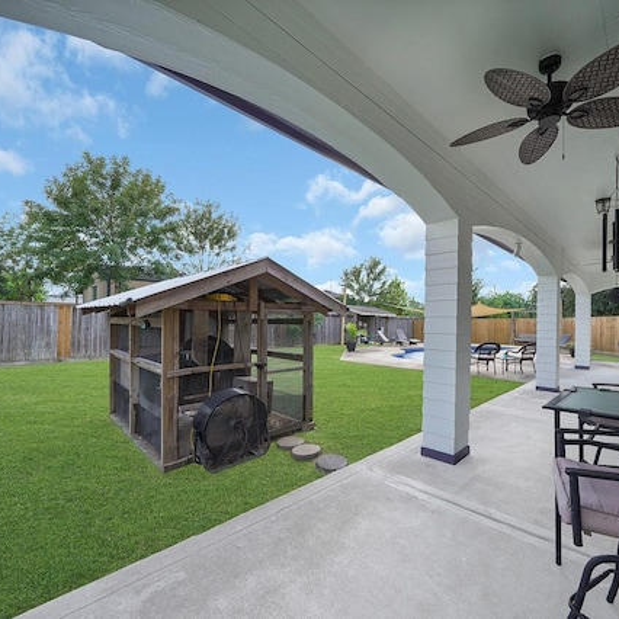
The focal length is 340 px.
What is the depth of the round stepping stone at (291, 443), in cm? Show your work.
Edge pixels: (277, 446), (304, 438)
Real span ≈ 31.1 cm
Span in the image = √((304 − 277)² + (446 − 438)²) = 28 px
Distance = focal length × real span / span in the image = 340 × 31.1 / 28 = 377.6 cm
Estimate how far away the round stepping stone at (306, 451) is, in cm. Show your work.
Edge pixels: (291, 453), (321, 450)
Real span ≈ 31.2 cm
Span in the image = √((321 − 291)² + (453 − 450)²) = 30 px
Distance = focal length × real span / span in the image = 340 × 31.2 / 30 = 353.6 cm
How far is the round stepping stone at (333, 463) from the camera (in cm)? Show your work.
Edge pixels: (315, 465), (347, 460)
Real span ≈ 32.0 cm
Span in the image = √((347 − 315)² + (465 − 460)²) = 32 px
Distance = focal length × real span / span in the image = 340 × 32.0 / 32 = 340.0 cm
